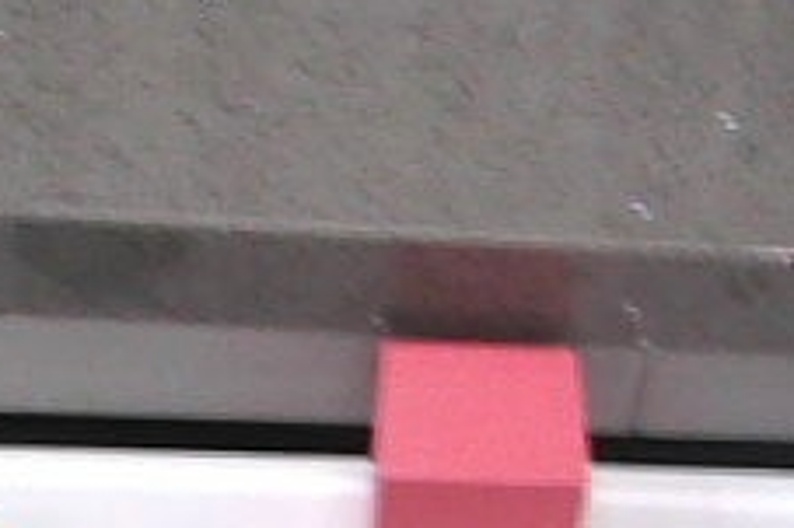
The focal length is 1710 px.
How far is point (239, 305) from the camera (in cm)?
52.1
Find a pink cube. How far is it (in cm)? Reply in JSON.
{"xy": [484, 421], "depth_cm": 49.1}
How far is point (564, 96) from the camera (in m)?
0.580
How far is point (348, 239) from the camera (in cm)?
50.7
